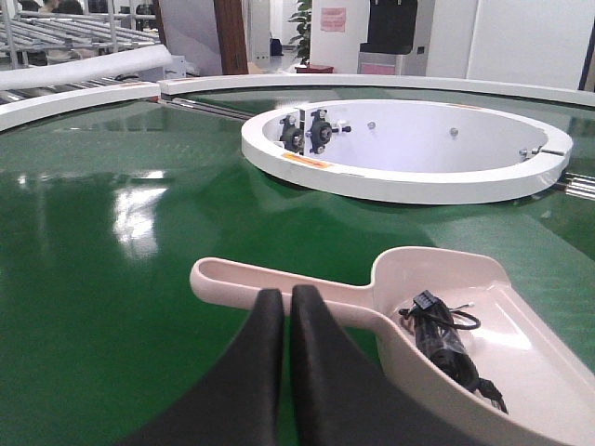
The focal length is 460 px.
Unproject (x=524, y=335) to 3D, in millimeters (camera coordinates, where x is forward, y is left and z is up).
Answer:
(371, -192, -107)

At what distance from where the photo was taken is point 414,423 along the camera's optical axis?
0.062 meters

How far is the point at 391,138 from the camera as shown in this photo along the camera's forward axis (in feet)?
3.783

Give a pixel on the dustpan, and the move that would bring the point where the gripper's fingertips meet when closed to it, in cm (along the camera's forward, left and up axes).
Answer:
(465, 325), offset (25.7, -14.6, -7.0)

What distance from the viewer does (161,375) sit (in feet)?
1.069

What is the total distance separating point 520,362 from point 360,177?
0.324m

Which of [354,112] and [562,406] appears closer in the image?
[562,406]

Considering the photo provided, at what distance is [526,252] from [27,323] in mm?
490

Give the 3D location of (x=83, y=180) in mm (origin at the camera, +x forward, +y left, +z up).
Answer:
(684, 297, 32)

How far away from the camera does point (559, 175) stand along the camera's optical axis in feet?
2.269

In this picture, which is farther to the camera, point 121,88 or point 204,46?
point 204,46

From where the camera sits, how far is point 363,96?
1.465 metres

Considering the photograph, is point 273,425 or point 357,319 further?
point 357,319

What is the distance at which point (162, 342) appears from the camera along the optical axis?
0.358m

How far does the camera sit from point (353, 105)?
112.5 cm

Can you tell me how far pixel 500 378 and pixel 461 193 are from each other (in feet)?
1.058

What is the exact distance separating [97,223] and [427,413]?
54.2 cm

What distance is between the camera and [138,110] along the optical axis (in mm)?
1170
